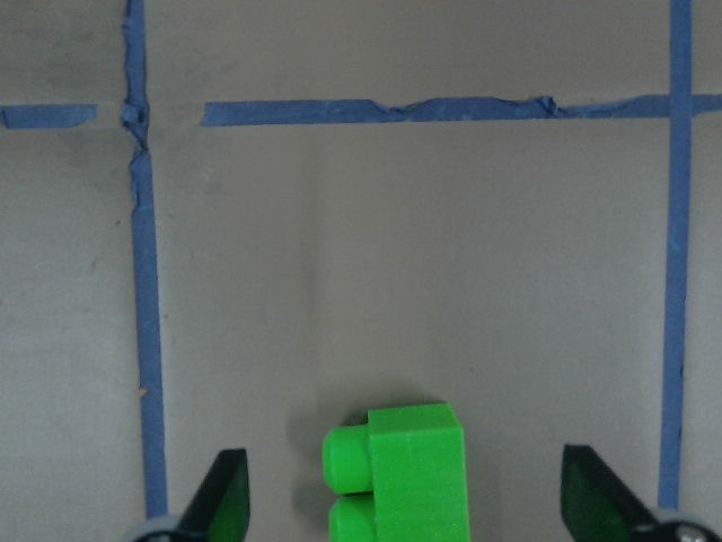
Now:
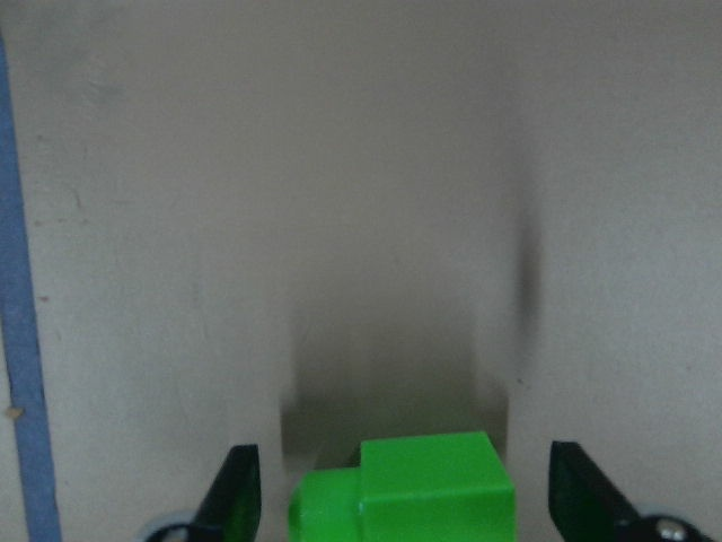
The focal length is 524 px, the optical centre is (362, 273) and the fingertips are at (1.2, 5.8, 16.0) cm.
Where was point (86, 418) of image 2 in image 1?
[188, 396]
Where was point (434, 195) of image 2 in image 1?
[415, 249]
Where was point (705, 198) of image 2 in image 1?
[587, 250]
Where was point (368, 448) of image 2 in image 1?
[372, 414]
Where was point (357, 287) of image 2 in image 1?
[365, 308]
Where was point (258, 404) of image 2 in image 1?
[302, 386]
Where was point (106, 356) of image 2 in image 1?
[203, 354]
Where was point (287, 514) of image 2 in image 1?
[322, 454]
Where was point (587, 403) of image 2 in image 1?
[516, 384]
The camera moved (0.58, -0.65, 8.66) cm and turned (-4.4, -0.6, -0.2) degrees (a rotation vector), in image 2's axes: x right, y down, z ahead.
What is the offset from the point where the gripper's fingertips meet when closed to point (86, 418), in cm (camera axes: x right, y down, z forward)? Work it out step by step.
Match in image 1: (188, 396)
Lens distortion: small
Corrected for the turn = (188, 396) rotated by (4.4, 0.6, 0.2) degrees = (196, 353)
Disparity in x = 196 - 86 = 110 px
Pixels from centre = 196 - 362 = -166 px
Depth = (focal length × move right - pixels from centre × move ahead) / disparity = (524 × 0.58 - (-166) × 8.66) / 110 = (303.92 - (-1437.56)) / 110 = 1741.48 / 110 = 15.8 cm
Right of the camera = (x - centre x) × depth / focal length = (86 - 362) × 15.8 / 524 = -8.3 cm
Down from the camera = (y - centre y) × depth / focal length = (418 - 273) × 15.8 / 524 = 4.4 cm
From the fingertips = (right, down, depth) - fingertips = (-8.3, 4.4, 15.8) - (1.2, 5.8, 16.0) = (-9.5, -1.4, -0.2) cm
Would closing now pinch that exact spot? no
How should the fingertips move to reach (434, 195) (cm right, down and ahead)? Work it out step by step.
Match in image 1: (415, 249)
Lens distortion: small
Corrected for the turn = (415, 249) rotated by (4.4, 0.6, 0.2) degrees = (421, 209)
Disparity in y = 209 - 195 = 14 px
Pixels from centre = 209 - 273 = -64 px
Depth = (focal length × move down - pixels from centre × move ahead) / disparity = (524 × (-0.65) - (-64) × 8.66) / 14 = (-340.6 - (-554.24)) / 14 = 213.64 / 14 = 15.3 cm
Right of the camera = (x - centre x) × depth / focal length = (434 - 362) × 15.3 / 524 = 2.1 cm
Down from the camera = (y - centre y) × depth / focal length = (195 - 273) × 15.3 / 524 = -2.3 cm
From the fingertips = (right, down, depth) - fingertips = (2.1, -2.3, 15.3) - (1.2, 5.8, 16.0) = (0.9, -8.1, -0.7) cm
Would closing now pinch that exact spot? no
